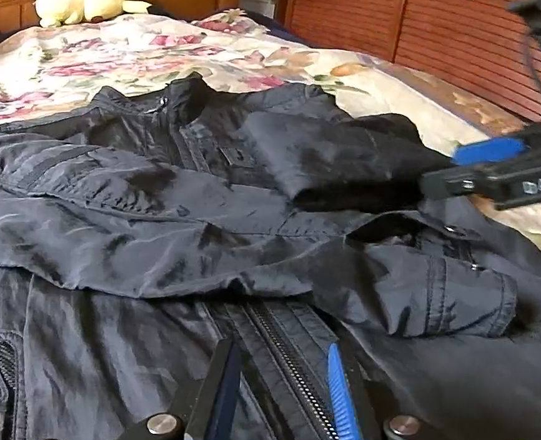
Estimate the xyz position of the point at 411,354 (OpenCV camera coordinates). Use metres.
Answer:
(0.071, 0.066, 0.176)

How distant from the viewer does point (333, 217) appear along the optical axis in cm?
29.4

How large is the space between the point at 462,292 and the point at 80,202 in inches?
10.66

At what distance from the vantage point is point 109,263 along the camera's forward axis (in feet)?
0.74

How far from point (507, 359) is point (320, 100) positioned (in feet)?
1.32

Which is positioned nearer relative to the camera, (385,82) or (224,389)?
(224,389)

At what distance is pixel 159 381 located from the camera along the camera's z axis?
150 millimetres

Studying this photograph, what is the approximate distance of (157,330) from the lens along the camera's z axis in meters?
0.18

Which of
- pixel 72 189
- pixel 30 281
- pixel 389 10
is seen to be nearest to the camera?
pixel 30 281

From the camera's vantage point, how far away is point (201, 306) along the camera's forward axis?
20.3 cm

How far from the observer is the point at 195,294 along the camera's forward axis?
0.690ft

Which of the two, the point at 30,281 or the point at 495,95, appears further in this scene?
the point at 495,95

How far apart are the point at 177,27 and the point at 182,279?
1309 mm

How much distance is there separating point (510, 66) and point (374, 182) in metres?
0.78

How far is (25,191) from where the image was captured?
0.936ft

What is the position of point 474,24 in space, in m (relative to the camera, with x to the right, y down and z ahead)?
(0.527, -0.533, 0.826)

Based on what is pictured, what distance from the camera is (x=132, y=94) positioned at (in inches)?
23.95

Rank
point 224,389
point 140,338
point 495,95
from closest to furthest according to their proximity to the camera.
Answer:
1. point 224,389
2. point 140,338
3. point 495,95

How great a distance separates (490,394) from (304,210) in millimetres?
193

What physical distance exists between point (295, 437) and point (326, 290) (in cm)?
8.3

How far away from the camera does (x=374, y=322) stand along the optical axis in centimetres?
18.9

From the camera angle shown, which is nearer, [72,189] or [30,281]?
[30,281]

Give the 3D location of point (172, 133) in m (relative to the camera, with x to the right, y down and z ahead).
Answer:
(-0.115, -0.102, 0.436)
